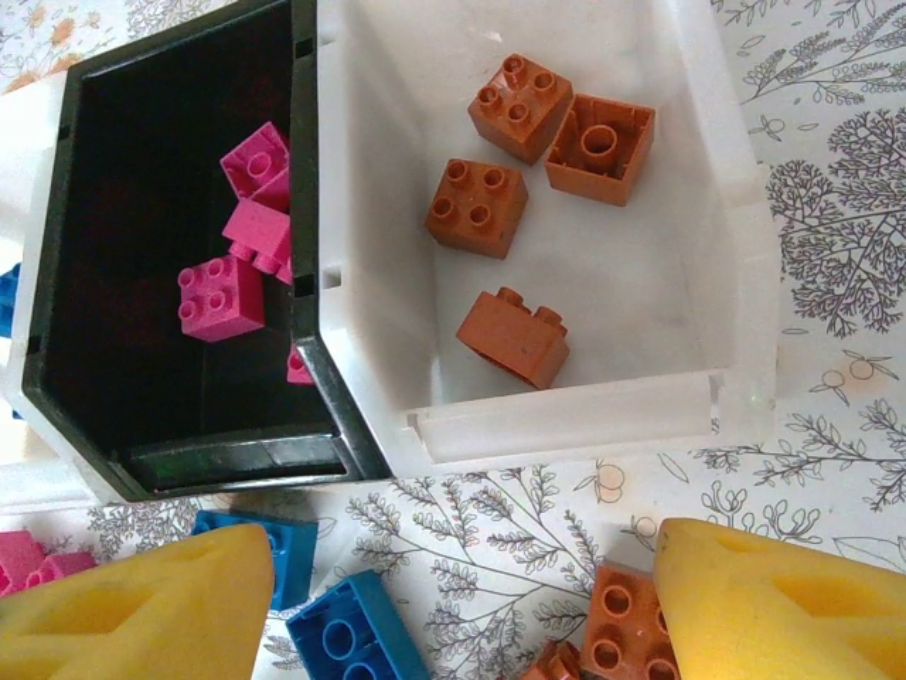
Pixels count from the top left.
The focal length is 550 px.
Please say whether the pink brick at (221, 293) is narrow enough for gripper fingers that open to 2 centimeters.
No
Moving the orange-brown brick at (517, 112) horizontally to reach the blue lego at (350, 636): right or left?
Left
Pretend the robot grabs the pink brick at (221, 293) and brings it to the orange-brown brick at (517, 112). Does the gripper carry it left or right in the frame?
Right
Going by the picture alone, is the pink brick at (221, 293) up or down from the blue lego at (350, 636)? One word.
Up
